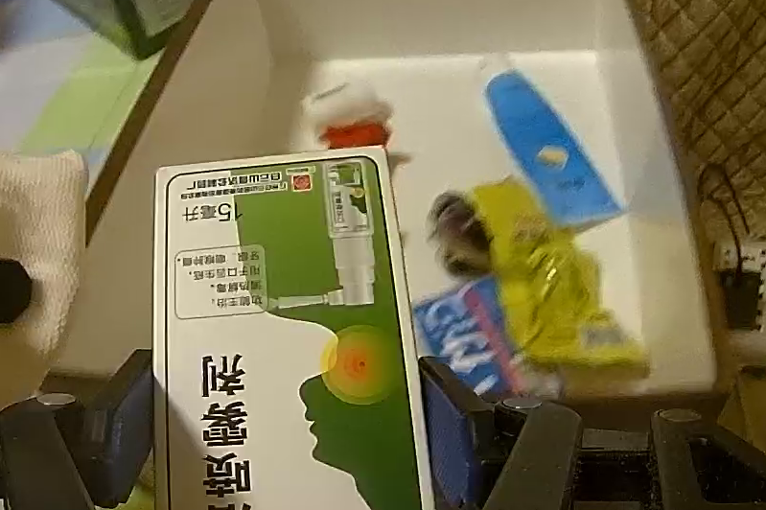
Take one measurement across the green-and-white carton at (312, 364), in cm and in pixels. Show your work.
Real size ≈ 4.9 cm
Opposite edges: (155, 368), (416, 363)
Apparent size = √((416 − 155)² + (368 − 363)²) = 261 px
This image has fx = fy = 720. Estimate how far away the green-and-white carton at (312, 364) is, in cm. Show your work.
Distance from the camera = focal length × real size / apparent size = 720 × 4.9 / 261 = 13.5 cm
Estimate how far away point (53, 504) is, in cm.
7.0
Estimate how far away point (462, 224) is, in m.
0.346
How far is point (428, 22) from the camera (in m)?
0.491
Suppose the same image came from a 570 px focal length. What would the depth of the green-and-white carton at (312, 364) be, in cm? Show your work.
Distance from the camera = focal length × real size / apparent size = 570 × 4.9 / 261 = 10.7 cm
